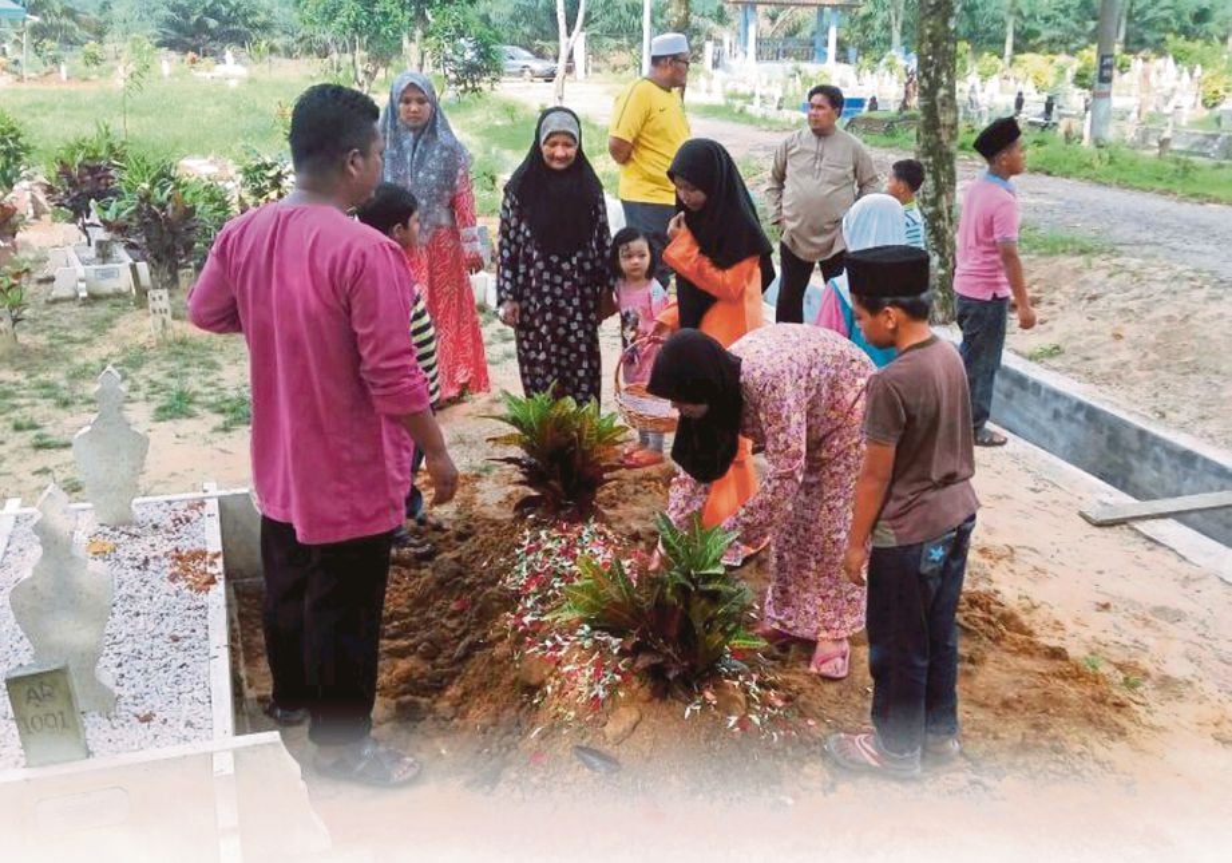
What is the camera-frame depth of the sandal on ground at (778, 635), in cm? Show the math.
Opposite edges: (757, 626), (803, 643)
True span parallel to the image plane ≈ 16.7 cm
Apparent span = sqrt((803 - 757)^2 + (643 - 626)^2) = 49 px
Focal length ≈ 1060 px
Depth = focal length * true span / apparent span = 1060 * 16.7 / 49 = 361.3 cm
